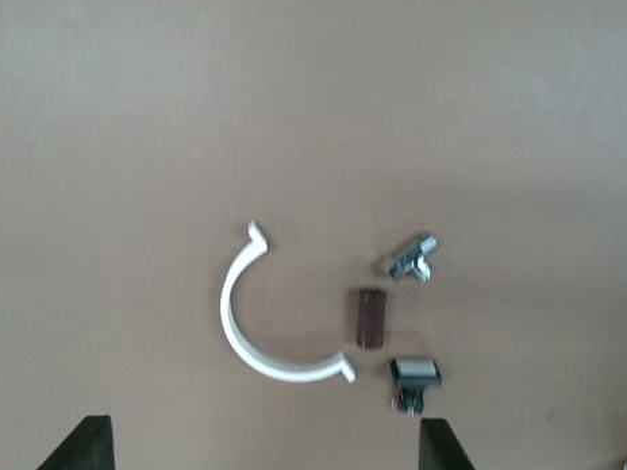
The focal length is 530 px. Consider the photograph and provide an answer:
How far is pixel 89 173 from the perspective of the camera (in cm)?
52.4

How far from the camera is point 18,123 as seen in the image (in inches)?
20.06

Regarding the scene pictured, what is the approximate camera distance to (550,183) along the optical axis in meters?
0.548

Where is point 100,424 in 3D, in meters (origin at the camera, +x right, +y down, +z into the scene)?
(-0.059, 0.053, 0.143)

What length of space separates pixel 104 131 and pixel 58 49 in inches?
3.39

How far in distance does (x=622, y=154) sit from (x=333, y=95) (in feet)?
0.998

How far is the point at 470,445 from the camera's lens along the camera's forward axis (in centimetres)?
61.3

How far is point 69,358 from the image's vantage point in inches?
22.30

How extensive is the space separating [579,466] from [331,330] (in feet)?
1.154

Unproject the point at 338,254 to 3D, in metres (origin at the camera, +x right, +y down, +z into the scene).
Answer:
(0.026, 0.021, 0.554)

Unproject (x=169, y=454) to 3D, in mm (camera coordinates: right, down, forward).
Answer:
(-168, 257, 598)

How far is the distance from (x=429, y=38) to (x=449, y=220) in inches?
7.16

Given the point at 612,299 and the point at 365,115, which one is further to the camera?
the point at 612,299

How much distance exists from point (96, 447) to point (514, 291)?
517 mm

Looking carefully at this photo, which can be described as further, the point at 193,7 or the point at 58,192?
the point at 58,192

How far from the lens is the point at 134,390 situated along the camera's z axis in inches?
22.75

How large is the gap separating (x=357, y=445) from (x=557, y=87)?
0.443 metres

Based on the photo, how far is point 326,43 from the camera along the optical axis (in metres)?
0.508

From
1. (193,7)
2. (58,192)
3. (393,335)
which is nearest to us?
(193,7)

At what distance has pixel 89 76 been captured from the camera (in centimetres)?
50.3

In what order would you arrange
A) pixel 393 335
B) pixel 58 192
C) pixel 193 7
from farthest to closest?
pixel 393 335
pixel 58 192
pixel 193 7

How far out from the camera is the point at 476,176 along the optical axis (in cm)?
54.3

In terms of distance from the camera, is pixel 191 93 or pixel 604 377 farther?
pixel 604 377
